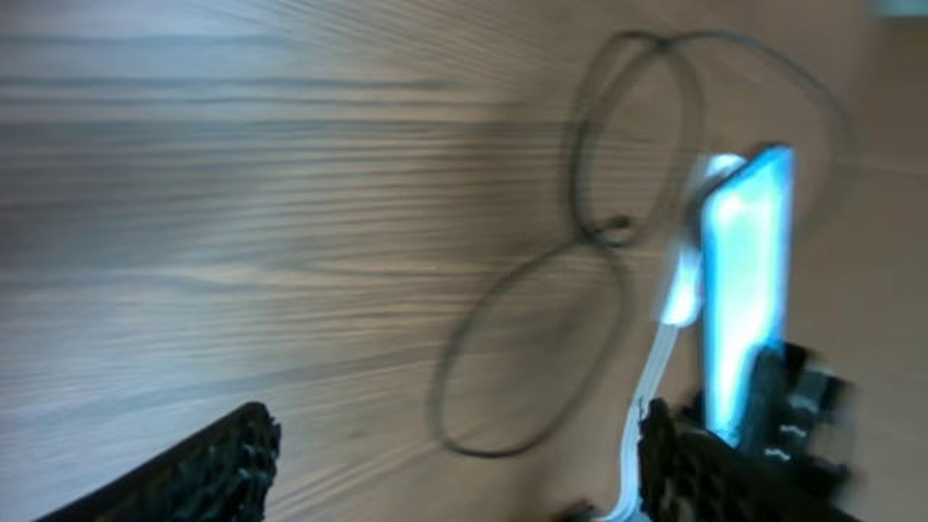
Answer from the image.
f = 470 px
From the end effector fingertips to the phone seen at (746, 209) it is 0.18 m.
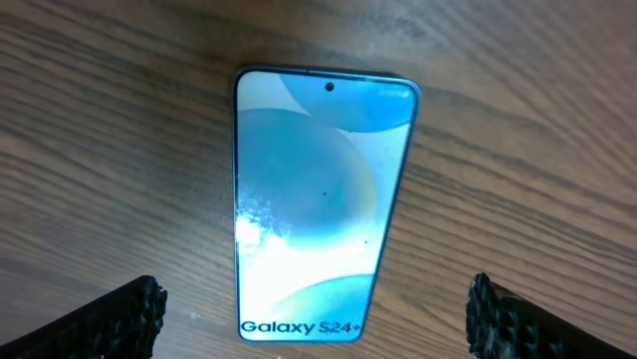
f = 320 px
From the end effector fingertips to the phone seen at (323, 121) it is 0.07 m.
